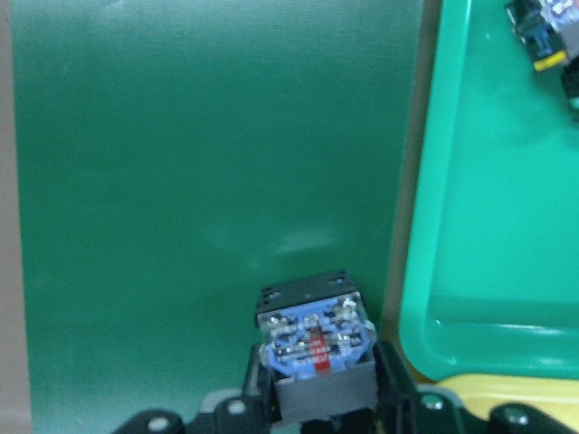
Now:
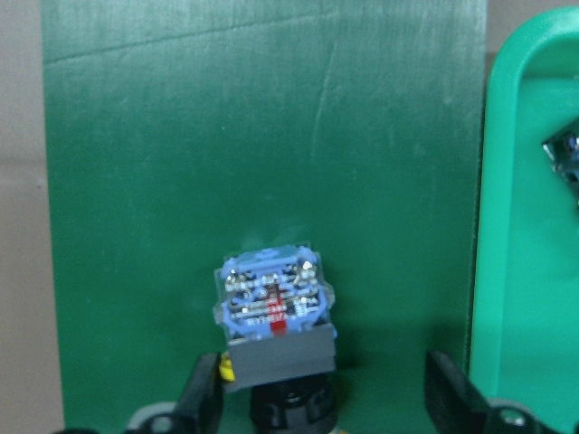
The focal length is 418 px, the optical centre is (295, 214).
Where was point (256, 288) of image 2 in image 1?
moved
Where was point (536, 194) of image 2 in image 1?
[496, 58]
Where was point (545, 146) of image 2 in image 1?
[507, 10]
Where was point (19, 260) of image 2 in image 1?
out of view
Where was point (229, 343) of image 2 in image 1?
moved
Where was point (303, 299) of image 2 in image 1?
moved
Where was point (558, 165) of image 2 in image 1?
[518, 27]
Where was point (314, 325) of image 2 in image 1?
moved
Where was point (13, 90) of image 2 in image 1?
out of view
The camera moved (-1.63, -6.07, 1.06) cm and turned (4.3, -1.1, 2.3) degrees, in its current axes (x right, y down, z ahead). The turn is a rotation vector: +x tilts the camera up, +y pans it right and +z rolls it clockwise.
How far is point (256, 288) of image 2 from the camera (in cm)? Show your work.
In image 1: it moved, so can't triangulate
Depth ≈ 13.7 cm
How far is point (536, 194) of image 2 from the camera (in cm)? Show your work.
In image 1: (496, 58)
Lens distortion: small
Without the rotation = (496, 58) rotated by (-4.3, 1.1, -2.3) degrees = (495, 84)
Disparity in y = 84 - 194 = -110 px
Pixels from centre = 84 - 214 = -130 px
Depth = (focal length · move down - pixels from centre · move ahead) / disparity = (418 · (-6.07) - (-130) · 1.06) / (-110) = (-2537.26 - (-137.8)) / (-110) = -2399.46 / (-110) = 21.8 cm
